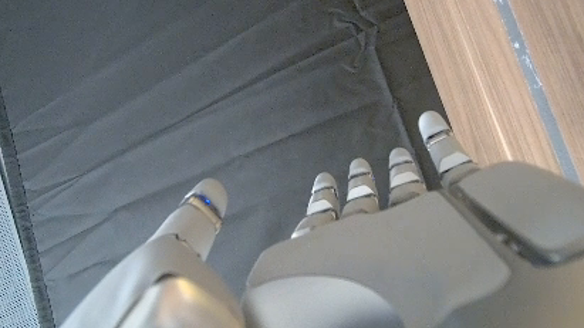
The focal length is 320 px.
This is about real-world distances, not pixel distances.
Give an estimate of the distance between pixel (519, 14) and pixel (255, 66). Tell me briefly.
About 41 cm.
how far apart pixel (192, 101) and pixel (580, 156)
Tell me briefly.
Estimated: 55 cm.
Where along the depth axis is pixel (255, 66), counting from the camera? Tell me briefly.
The camera is 56 cm from pixel (255, 66).
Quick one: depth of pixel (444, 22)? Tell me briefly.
Close to 37 cm.
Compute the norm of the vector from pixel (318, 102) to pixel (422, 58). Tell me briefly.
That's roughly 18 cm.
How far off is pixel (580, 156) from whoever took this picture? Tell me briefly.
Depth: 22 cm.
